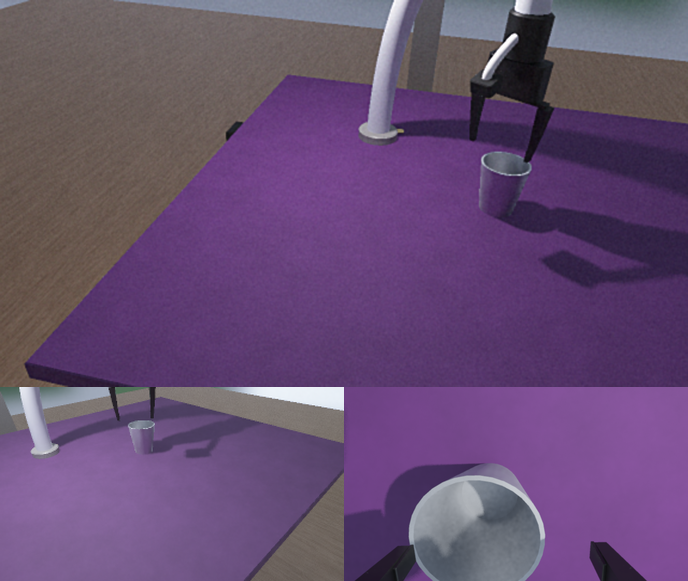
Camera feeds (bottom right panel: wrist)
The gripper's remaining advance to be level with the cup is 4 inches.
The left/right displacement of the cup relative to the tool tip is 1 inch left.
